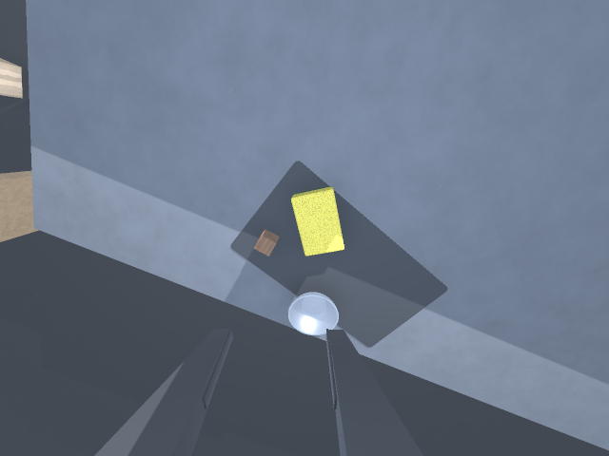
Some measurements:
Quick one: depth of point [134, 370], in mm? Answer in JSON.
Answer:
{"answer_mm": 1831}
The block at [266, 242] or the bowl at [313, 313]: which one is farther away from the camera? Answer in JSON.
Answer:
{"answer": "bowl"}
From point [320, 423], how far is the bowl at [313, 313], in mm? Answer in JSON.
Answer:
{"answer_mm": 2030}
The sponge at [318, 220] is how far from the camera, in mm? Answer in JSON.
Answer:
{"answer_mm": 376}
